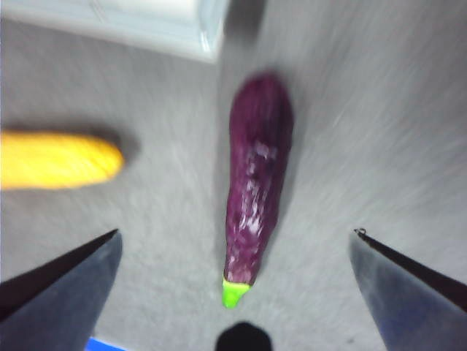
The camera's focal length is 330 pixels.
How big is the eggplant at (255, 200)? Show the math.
Actual size ≈ 15.6 cm
Endpoints: (249, 287), (265, 72)
Apparent size = √((265 - 249)² + (287 - 72)²) = 216 px
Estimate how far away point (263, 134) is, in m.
0.216
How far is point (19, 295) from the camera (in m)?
0.080
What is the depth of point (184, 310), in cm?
27.3
